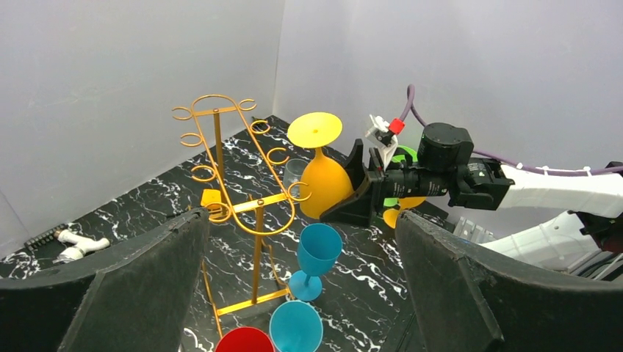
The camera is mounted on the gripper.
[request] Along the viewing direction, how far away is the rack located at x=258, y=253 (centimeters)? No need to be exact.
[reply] 50 centimeters
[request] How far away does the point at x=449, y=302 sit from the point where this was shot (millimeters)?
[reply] 96 millimeters
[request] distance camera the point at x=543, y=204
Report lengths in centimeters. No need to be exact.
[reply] 49 centimeters
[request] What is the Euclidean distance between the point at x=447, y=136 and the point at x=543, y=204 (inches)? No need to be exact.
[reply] 8 inches
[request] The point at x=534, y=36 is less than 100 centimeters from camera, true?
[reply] yep
